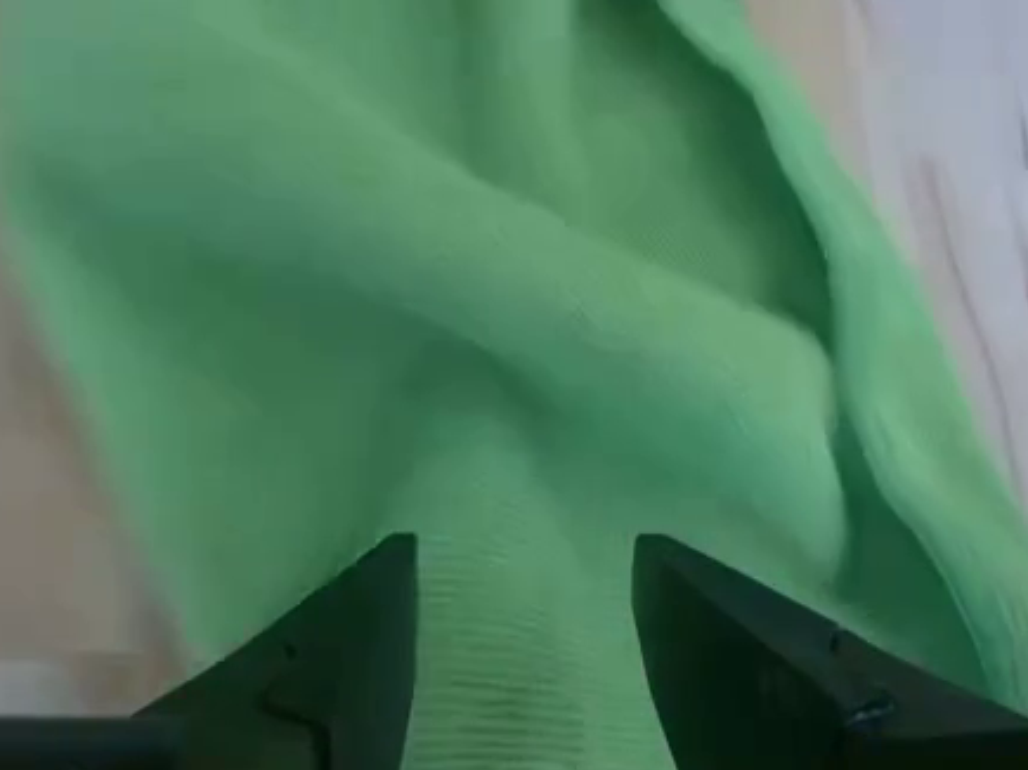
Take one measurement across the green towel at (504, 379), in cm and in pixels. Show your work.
True span ≈ 16.2 cm
Edge pixels: (148, 556), (863, 201)
Span in pixels = √((863 − 148)² + (556 − 201)²) = 798 px
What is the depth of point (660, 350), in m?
0.14
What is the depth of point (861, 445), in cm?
15.1
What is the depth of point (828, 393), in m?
0.15
